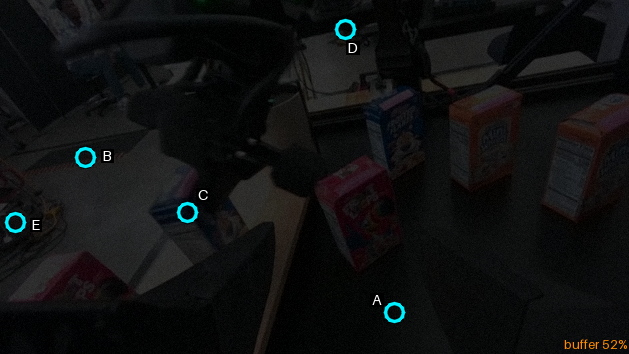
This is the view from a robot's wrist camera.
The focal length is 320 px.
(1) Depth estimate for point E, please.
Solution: approximately 101.6 inches
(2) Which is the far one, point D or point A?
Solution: point D
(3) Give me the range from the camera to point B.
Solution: approximately 132.6 inches
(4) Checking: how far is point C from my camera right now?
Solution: approximately 12.2 inches
